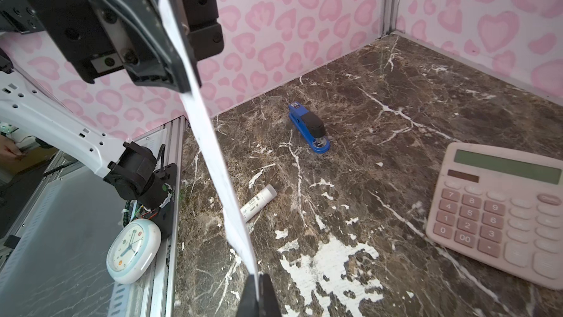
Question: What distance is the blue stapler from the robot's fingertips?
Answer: 14.3 inches.

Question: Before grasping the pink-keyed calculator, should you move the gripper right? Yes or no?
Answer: Yes.

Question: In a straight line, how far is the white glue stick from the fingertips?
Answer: 11.9 inches.

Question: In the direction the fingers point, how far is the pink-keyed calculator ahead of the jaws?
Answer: 5.7 inches.

